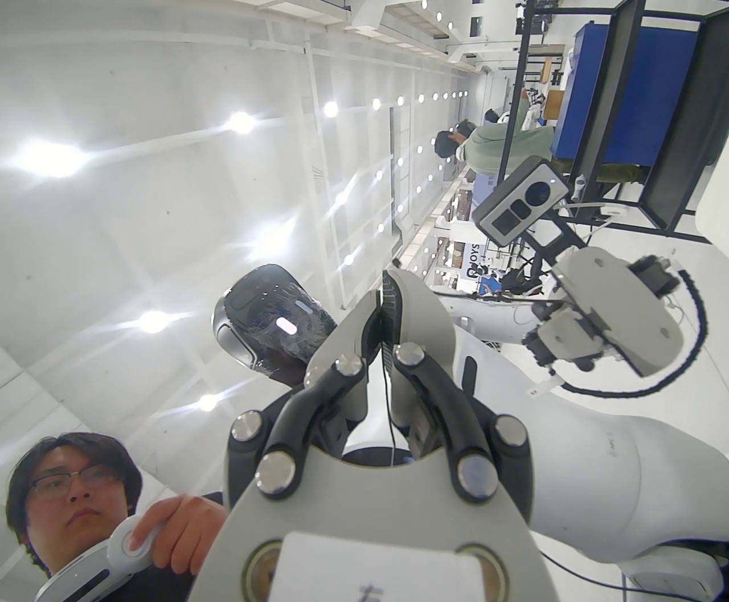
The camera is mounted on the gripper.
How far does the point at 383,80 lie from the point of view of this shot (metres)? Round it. 5.5 m
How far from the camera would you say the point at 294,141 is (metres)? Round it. 4.1 m
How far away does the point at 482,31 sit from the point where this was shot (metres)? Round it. 5.6 m
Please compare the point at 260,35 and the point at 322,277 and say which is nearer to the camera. the point at 260,35
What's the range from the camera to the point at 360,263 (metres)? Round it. 6.2 m
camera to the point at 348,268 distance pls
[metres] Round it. 5.8 m
